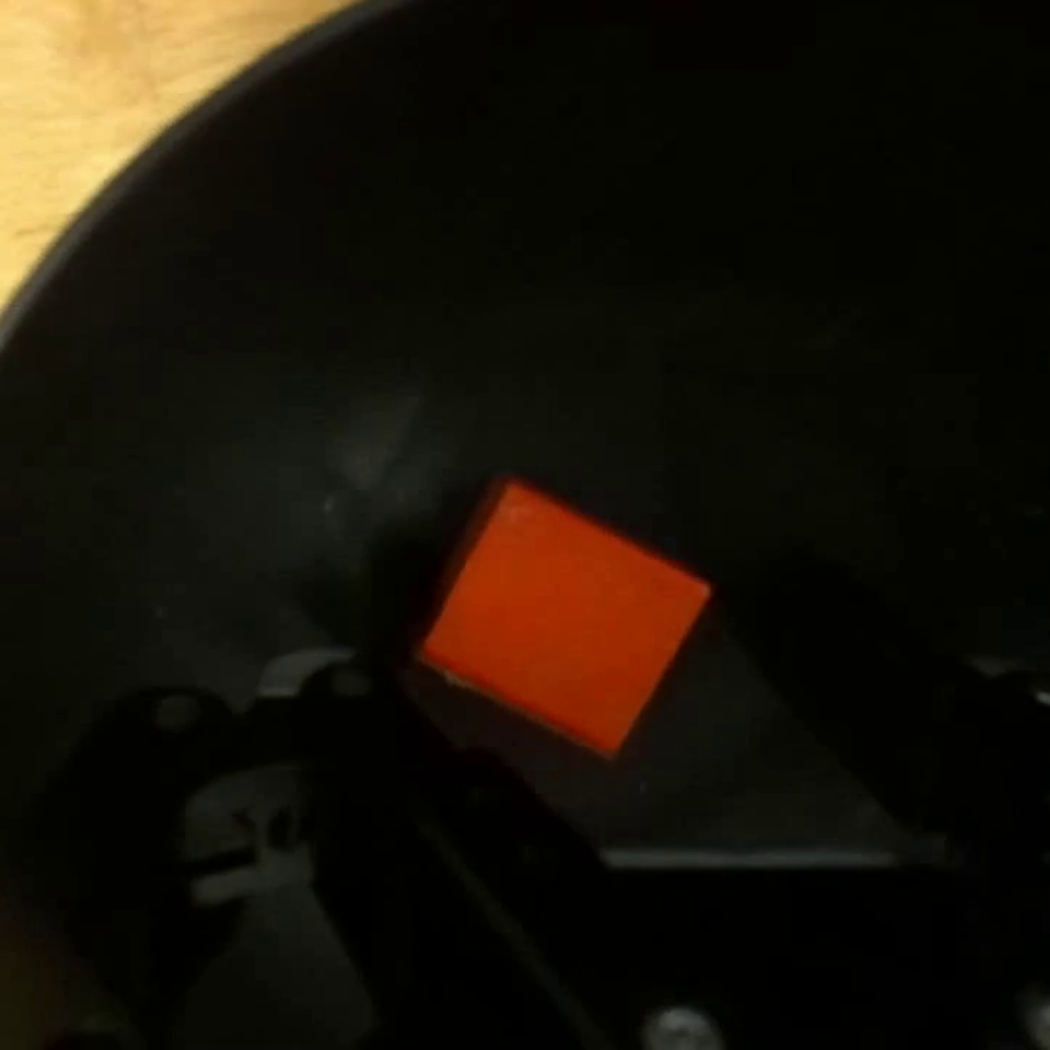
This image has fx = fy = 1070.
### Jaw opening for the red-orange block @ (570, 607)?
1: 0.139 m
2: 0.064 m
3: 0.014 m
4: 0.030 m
4

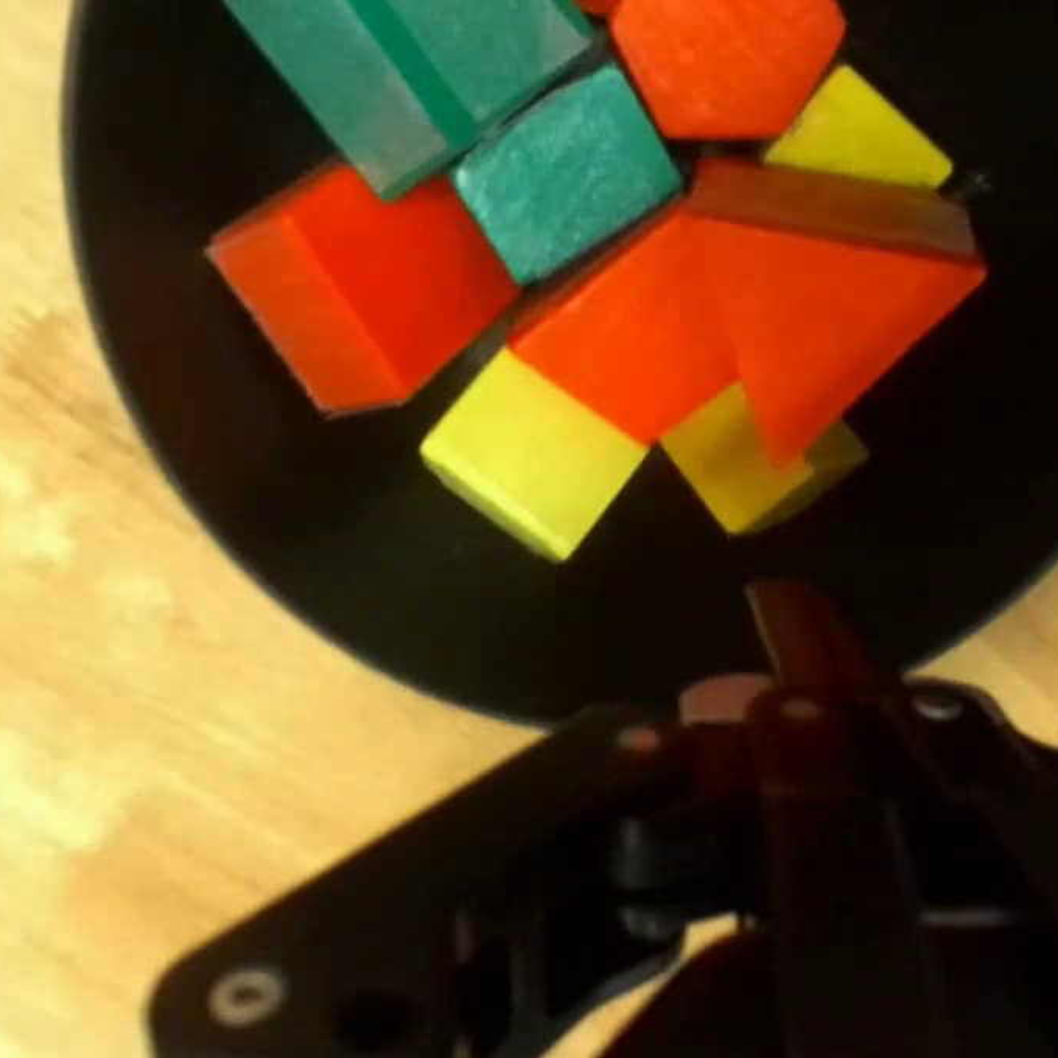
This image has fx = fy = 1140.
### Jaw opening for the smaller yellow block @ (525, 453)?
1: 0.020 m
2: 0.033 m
2

